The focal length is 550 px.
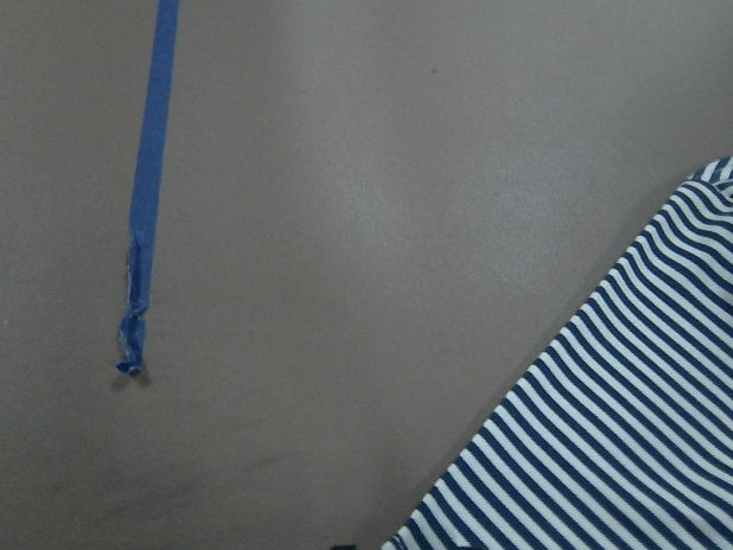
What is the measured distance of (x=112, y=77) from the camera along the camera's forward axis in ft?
0.788

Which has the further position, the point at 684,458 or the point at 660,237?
the point at 660,237

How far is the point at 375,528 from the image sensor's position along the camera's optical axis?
0.162m

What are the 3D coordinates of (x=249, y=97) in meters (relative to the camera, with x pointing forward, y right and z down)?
(0.239, -0.050, -0.076)

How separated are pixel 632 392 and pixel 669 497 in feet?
0.109

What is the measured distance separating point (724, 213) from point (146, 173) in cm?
22.8

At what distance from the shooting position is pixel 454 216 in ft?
0.713

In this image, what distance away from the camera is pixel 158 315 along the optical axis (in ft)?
0.621

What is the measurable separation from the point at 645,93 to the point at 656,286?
0.350 feet

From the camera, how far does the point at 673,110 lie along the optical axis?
0.253 m

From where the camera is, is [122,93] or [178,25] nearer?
[122,93]

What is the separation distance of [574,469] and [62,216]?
19.9cm

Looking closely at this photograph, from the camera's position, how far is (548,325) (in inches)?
7.79

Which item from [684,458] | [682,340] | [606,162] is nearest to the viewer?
[684,458]

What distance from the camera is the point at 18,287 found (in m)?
0.191

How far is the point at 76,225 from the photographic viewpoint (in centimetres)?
20.4

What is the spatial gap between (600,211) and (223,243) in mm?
150

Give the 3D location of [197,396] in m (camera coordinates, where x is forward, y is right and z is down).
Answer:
(0.177, -0.054, 0.039)

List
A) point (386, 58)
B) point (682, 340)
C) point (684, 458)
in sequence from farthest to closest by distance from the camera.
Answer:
point (386, 58) → point (682, 340) → point (684, 458)

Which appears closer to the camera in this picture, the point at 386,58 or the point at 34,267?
the point at 34,267

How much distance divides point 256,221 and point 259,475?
0.093m

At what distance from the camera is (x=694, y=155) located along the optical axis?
0.241 metres

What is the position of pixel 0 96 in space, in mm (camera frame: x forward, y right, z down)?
(232, -153, -75)
